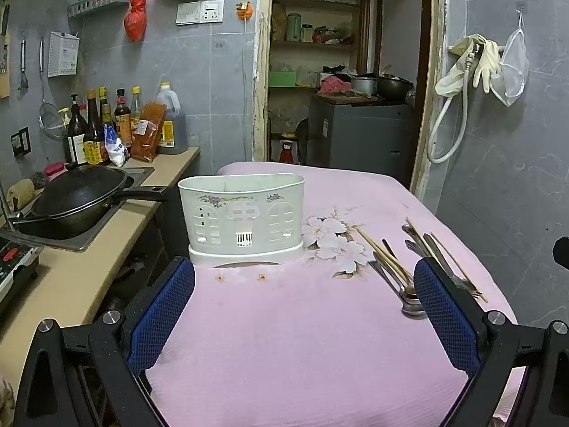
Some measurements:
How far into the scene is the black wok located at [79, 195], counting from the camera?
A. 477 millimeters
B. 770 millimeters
A.
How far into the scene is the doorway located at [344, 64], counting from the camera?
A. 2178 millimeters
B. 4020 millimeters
A.
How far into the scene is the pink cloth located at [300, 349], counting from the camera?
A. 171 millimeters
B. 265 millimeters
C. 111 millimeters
B.
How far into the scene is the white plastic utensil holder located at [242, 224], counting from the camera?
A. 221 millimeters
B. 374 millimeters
B.
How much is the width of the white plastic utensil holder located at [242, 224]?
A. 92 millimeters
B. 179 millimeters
B.
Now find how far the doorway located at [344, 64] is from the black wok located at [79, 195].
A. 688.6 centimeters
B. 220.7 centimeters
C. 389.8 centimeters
B.
